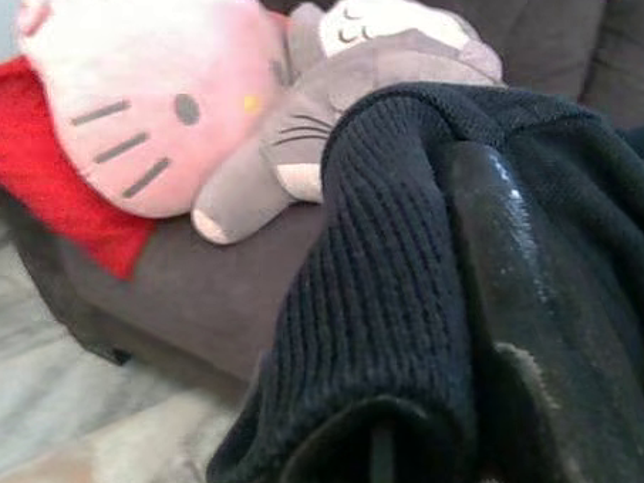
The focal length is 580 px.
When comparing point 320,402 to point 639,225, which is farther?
point 639,225

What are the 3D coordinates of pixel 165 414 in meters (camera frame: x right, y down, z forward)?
(-0.279, 0.308, 1.072)

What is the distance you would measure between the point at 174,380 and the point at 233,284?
46.9cm

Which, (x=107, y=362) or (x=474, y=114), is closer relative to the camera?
(x=474, y=114)

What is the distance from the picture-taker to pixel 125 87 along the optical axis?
0.69 meters

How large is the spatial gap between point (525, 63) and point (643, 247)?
0.90 m

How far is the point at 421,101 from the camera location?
92 millimetres

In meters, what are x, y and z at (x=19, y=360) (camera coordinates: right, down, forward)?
(-0.606, 0.236, 1.204)

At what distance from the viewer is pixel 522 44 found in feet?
2.96

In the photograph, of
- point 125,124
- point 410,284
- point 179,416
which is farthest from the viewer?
point 179,416

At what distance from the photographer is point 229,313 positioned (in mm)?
756

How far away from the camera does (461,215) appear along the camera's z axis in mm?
65

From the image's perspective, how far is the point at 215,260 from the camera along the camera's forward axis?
0.76 metres

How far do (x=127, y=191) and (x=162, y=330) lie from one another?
243mm

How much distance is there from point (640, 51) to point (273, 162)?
1.931 ft

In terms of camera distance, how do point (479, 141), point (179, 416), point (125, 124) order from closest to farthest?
1. point (479, 141)
2. point (125, 124)
3. point (179, 416)

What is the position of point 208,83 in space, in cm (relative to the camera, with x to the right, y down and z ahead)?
(-14.7, -20.6, 74.2)

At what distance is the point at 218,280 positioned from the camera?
758 mm

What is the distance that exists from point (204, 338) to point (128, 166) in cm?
26.0

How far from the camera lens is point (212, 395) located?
43.14 inches

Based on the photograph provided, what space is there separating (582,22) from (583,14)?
0.037 ft

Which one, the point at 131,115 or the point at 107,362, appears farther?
the point at 107,362

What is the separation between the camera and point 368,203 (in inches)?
2.62
